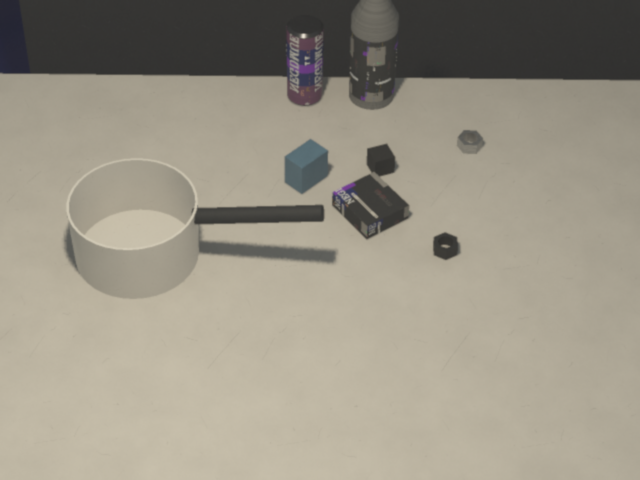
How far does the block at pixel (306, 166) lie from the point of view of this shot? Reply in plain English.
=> 2.13 m, roughly.
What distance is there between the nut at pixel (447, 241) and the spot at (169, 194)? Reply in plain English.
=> That's roughly 0.38 m.
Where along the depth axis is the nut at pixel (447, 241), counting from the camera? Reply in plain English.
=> 2.09 m.
